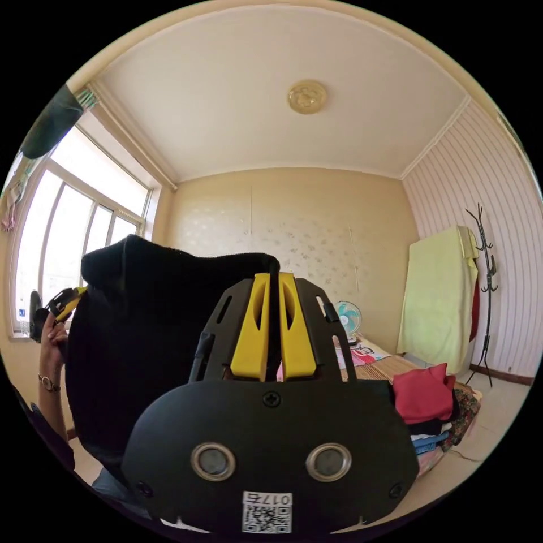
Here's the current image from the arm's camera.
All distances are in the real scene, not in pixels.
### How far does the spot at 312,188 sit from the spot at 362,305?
Just about 163.9 centimeters.

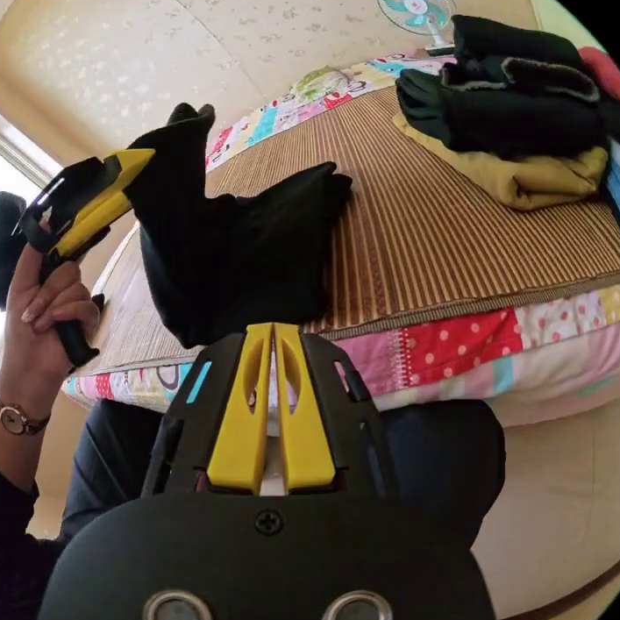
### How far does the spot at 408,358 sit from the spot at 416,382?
Just about 2.3 centimeters.

